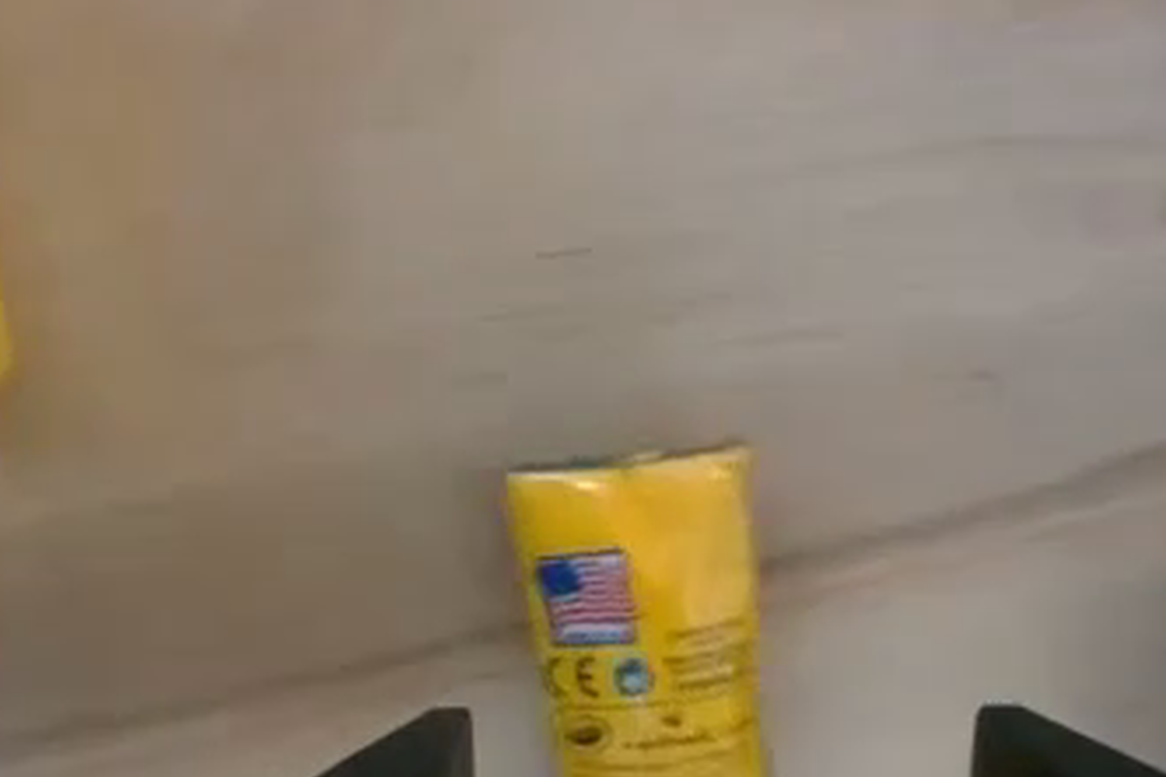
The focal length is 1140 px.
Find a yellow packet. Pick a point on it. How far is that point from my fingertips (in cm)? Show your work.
Where the fingertips would meet: at (734, 747), depth: about 11.0 cm
Yellow packet: at (649, 750), depth: about 16.4 cm
Ahead = object depth - fingertip depth = 16.4 - 11.0 = 5.4 cm
Right of the fingertips: about -0.7 cm
Down from the fingertips: about 1.0 cm
Distance = sqrt(ahead^2 + right^2 + down^2) = sqrt(5.4^2 + (-0.7)^2 + 1.0^2) = 5.5 cm
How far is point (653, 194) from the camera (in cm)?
17.2
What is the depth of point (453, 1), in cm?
16.3
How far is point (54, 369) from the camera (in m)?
0.163
